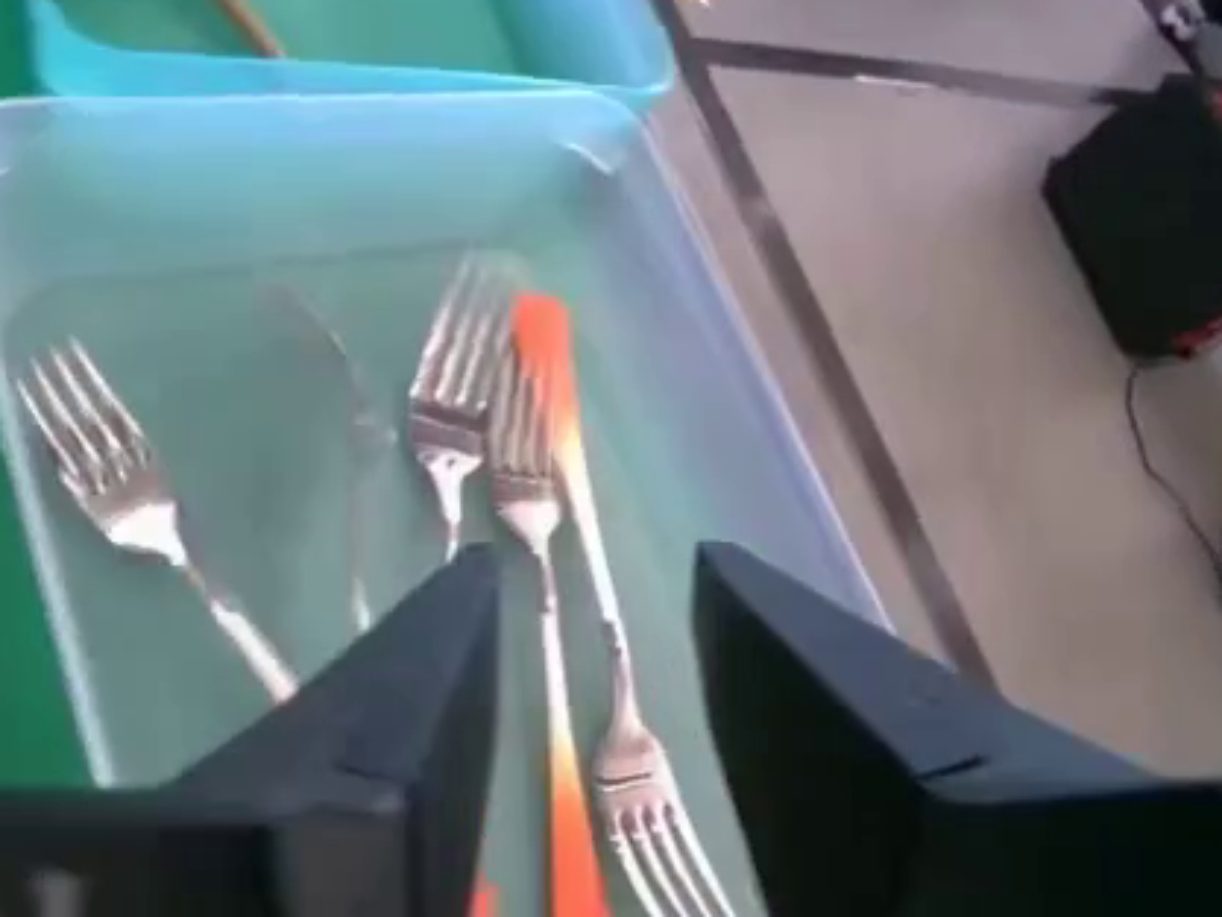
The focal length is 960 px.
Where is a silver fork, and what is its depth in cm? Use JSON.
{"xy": [470, 329], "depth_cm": 30.6}
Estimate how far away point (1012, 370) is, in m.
1.963
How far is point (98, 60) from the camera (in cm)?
21.9
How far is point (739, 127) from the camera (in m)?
1.918
